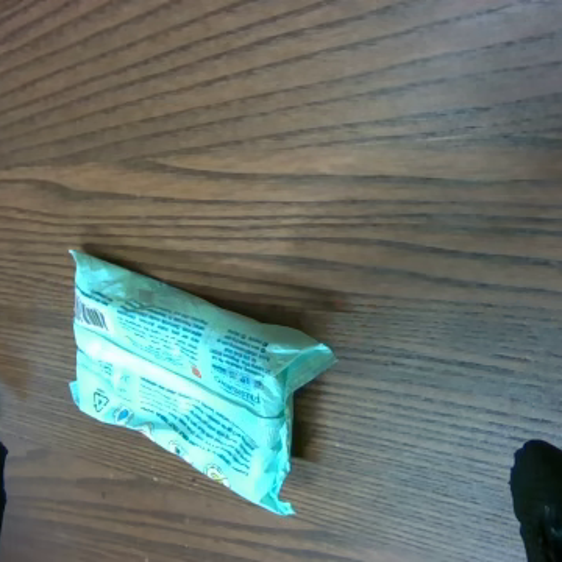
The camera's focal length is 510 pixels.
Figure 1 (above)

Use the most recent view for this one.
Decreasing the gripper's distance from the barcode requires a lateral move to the left.
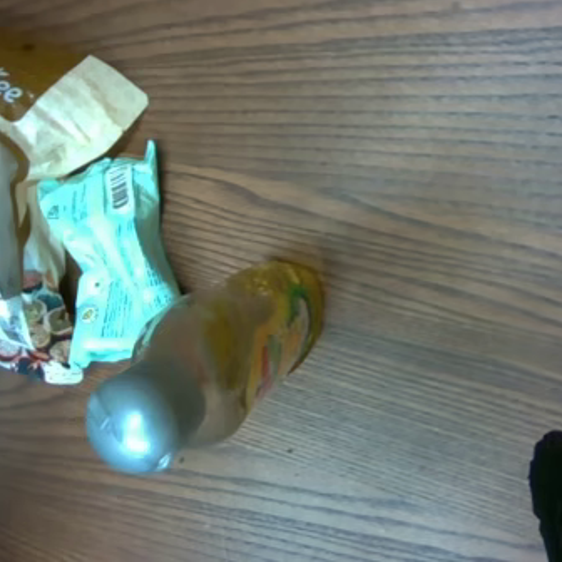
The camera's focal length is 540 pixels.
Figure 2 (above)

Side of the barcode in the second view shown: left.
